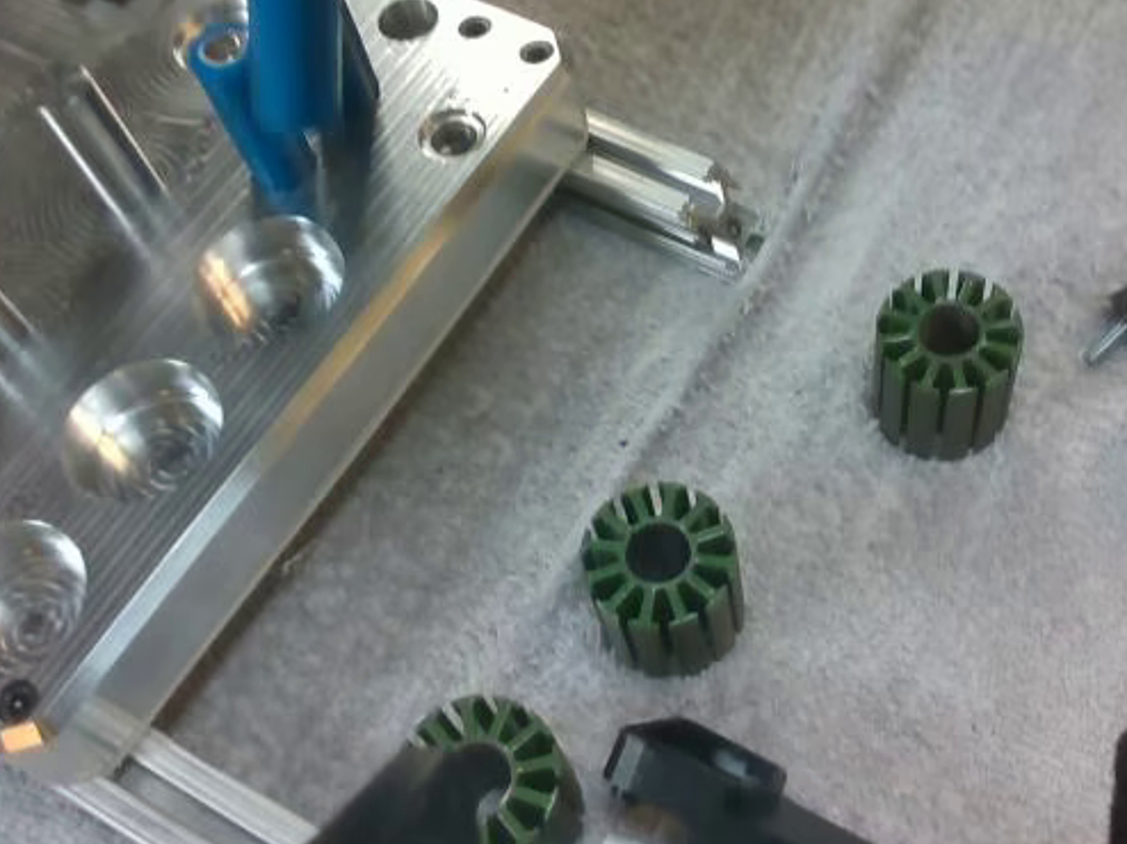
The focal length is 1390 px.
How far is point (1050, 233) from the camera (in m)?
0.419
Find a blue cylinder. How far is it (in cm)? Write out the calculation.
Pixel: (295, 1)
Endpoints: (249, 15), (338, 12)
Size in pixels = √((338 − 249)² + (15 − 12)²) = 89 px
Physical size ≈ 1.9 cm
Depth = focal length × physical size ÷ size in pixels = 1390 × 1.9 ÷ 89 = 29.7 cm
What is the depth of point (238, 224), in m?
0.369
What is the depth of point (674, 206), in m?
0.409
